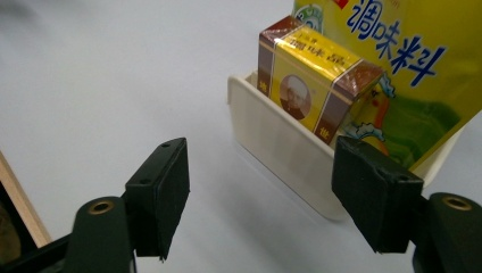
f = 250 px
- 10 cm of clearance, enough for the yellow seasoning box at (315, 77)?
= Yes
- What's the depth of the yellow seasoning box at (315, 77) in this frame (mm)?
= 117
